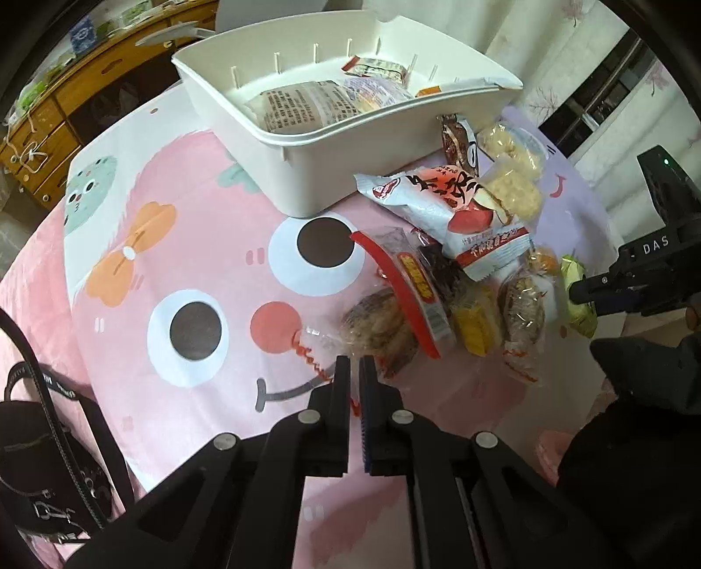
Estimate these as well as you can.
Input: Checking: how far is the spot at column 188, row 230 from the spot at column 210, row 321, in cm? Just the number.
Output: 7.9
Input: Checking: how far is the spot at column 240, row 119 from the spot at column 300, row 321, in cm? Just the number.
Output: 13.2
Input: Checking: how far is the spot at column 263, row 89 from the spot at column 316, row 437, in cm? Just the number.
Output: 35.1
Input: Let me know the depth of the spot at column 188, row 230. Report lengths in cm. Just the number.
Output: 18.2
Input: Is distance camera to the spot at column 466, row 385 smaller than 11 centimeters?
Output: No.
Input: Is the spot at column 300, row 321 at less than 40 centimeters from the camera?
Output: Yes.
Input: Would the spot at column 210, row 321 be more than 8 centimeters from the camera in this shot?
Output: Yes.
